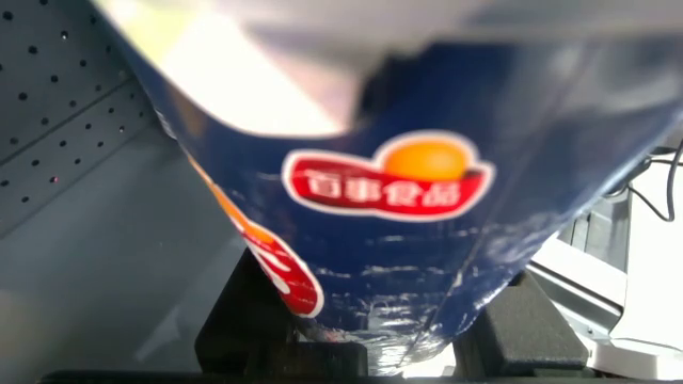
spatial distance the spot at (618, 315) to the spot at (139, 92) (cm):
48.2
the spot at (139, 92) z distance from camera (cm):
30.7
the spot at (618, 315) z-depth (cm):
32.4
